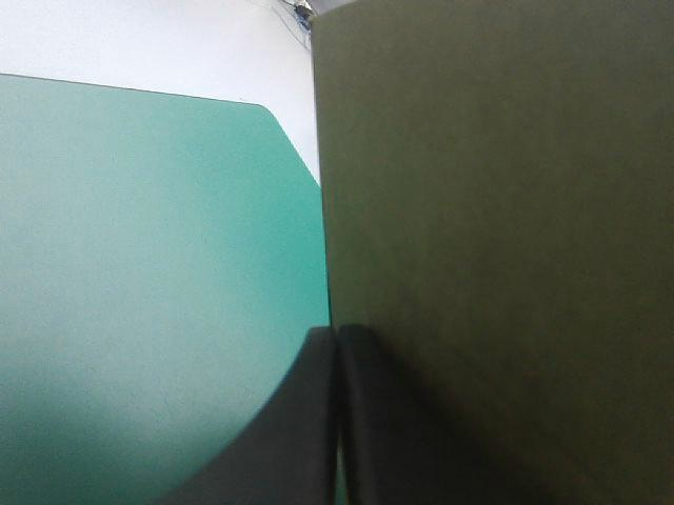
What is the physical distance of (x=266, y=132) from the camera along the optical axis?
799 mm

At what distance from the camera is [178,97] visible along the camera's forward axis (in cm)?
66.9

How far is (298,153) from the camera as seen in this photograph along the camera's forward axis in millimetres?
855

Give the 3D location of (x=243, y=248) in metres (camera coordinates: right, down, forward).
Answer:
(-0.101, 0.025, 0.592)

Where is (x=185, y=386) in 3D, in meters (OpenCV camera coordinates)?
(-0.122, 0.133, 0.434)

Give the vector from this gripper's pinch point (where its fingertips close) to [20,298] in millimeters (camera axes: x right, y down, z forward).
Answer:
(-224, 20, 255)

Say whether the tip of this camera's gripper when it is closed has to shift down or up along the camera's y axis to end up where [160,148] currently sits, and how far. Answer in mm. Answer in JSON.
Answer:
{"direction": "up", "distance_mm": 118}

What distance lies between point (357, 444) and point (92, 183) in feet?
1.548

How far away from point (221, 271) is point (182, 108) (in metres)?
0.240

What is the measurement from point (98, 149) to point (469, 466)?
0.521m

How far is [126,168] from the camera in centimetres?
52.6

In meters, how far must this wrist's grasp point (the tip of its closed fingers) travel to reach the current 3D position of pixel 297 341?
0.460

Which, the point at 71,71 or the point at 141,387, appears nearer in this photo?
the point at 141,387

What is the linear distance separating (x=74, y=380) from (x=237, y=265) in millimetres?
222

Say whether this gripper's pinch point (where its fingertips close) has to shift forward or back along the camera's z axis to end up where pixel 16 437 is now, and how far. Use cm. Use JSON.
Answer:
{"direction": "forward", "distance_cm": 20.4}

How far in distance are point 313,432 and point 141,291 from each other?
414 millimetres

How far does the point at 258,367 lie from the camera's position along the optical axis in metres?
0.506

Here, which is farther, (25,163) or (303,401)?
(25,163)

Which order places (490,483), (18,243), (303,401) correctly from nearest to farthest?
(490,483)
(303,401)
(18,243)

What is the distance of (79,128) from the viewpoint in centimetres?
51.0

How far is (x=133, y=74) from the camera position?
2.081ft

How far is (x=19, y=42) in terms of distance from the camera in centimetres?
51.9

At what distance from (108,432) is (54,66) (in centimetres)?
37.3

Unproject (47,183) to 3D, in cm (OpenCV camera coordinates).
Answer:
(-24.2, -3.7, 44.7)

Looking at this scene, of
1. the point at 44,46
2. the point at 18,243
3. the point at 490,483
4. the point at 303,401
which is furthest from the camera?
the point at 44,46

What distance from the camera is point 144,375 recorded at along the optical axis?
0.413 metres
